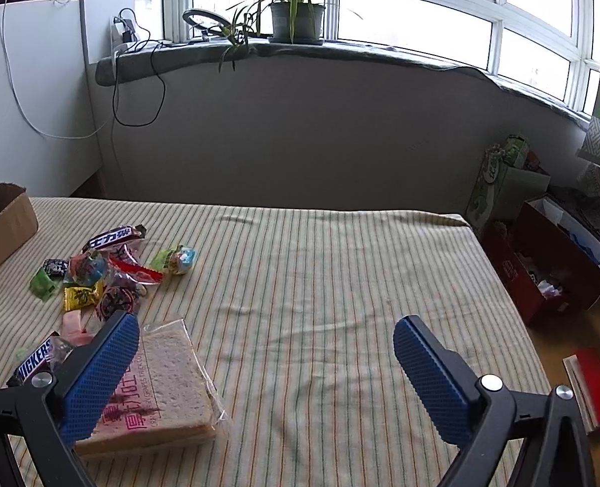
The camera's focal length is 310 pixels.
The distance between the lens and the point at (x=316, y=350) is 9 inches.
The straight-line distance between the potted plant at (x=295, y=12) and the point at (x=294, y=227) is 21 inches.
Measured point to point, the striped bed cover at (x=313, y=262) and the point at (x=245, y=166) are 20 inches apart.
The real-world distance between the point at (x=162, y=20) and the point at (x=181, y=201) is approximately 38 inches.
